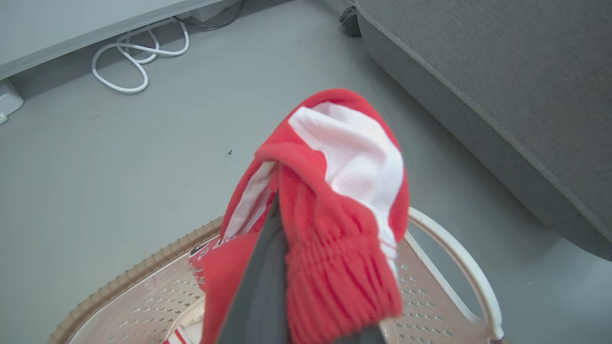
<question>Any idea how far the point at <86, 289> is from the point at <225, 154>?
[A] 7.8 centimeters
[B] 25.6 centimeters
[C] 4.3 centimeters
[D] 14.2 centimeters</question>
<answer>[B]</answer>
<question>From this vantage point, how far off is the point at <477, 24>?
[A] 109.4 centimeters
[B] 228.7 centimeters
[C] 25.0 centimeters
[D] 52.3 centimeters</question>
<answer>[C]</answer>
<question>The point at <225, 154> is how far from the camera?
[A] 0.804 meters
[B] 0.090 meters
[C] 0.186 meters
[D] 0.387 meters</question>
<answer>[D]</answer>
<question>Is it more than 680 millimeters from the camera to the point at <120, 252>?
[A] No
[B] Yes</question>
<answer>[A]</answer>
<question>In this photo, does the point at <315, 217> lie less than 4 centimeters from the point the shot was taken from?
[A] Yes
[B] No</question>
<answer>[B]</answer>
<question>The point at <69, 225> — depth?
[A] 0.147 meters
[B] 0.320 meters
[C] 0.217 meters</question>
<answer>[B]</answer>
